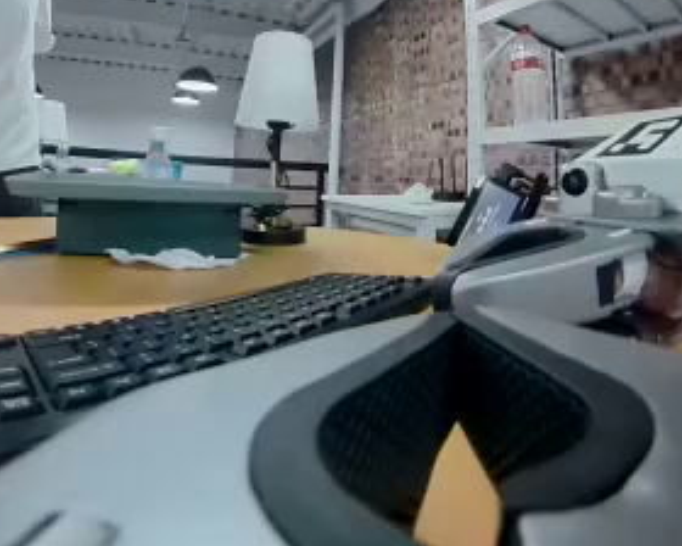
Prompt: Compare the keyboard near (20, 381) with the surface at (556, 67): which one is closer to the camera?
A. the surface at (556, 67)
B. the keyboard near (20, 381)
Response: B.

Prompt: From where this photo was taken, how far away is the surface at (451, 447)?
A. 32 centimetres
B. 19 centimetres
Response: B.

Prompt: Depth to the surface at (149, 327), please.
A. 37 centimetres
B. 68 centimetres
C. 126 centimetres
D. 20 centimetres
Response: D.

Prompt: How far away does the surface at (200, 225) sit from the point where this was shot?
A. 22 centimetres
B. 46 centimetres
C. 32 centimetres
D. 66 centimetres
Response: B.

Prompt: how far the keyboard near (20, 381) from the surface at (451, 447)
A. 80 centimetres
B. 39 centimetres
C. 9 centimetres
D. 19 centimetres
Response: D.

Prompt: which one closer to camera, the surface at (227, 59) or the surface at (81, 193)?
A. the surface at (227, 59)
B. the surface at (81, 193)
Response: B.

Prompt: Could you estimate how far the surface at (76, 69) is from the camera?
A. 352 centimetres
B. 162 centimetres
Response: A.

